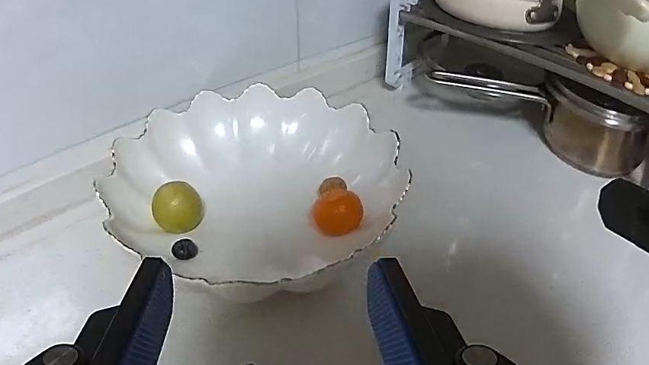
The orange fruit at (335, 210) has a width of 5 cm.
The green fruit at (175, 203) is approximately 5 cm in width.
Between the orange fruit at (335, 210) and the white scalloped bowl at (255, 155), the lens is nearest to the orange fruit.
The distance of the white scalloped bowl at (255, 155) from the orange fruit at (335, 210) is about 15 cm.
